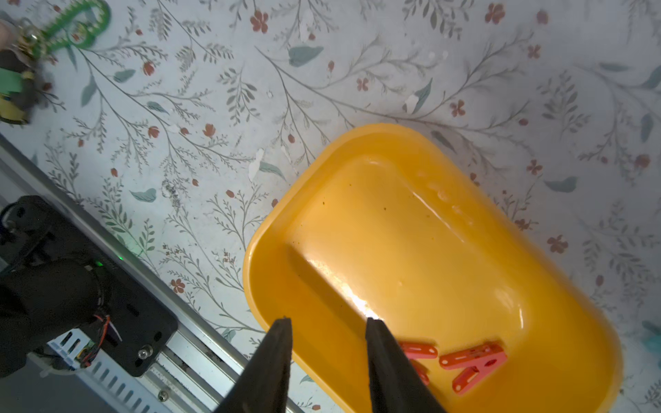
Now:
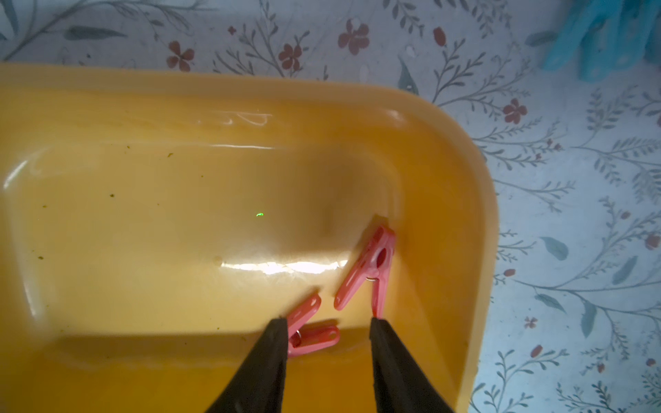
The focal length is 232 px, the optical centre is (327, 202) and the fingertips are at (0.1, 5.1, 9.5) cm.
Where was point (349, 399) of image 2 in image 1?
out of view
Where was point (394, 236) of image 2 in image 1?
[505, 357]
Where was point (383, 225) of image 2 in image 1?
[502, 347]
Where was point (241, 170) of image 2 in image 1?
[452, 253]
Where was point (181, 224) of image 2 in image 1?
[401, 249]
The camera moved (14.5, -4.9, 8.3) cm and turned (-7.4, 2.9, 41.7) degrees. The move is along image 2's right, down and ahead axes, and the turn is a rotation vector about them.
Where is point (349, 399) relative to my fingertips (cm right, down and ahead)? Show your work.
In image 1: out of view, so can't triangulate
Estimated depth: about 14.2 cm
Right of the camera: about 1.4 cm
Down from the camera: about 11.3 cm
From the fingertips = (right, down, depth) - fingertips = (1.4, 11.3, 14.2) - (0.1, 5.1, 9.5) = (1.3, 6.2, 4.7) cm
Between the fingers? no
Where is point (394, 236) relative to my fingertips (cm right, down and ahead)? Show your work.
In image 1: (505, 357)
Lens distortion: small
Corrected for the turn = (505, 357) rotated by (7.4, -2.9, -41.7) degrees = (525, 177)
Parallax in x = 525 - 394 = 131 px
Pixels from centre = 525 - 327 = 198 px
Depth = (focal length * move right - pixels from centre * move ahead) / parallax = (232 * 14.5 - 198 * 8.3) / 131 = (3364 - 1643.4) / 131 = 1720.6 / 131 = 13.1 cm
Right of the camera = (x - centre x) * depth / focal length = (394 - 327) * 13.1 / 232 = 3.8 cm
Down from the camera = (y - centre y) * depth / focal length = (236 - 202) * 13.1 / 232 = 1.9 cm
From the fingertips = (right, down, depth) - fingertips = (3.8, 1.9, 13.1) - (0.1, 5.1, 9.5) = (3.7, -3.2, 3.6) cm
Between the fingers? no
